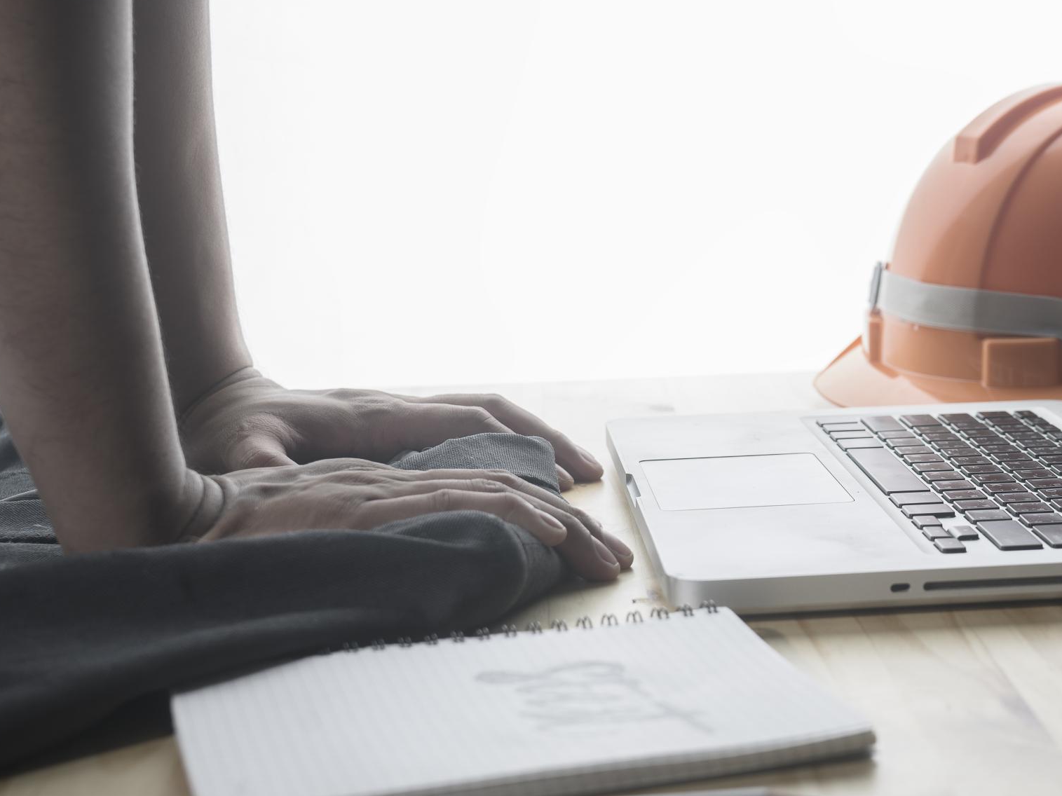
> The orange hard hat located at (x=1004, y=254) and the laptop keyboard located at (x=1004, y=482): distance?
24.1cm.
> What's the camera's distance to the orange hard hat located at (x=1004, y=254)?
87.5cm.
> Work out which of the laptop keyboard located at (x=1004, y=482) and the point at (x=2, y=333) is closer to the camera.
The point at (x=2, y=333).
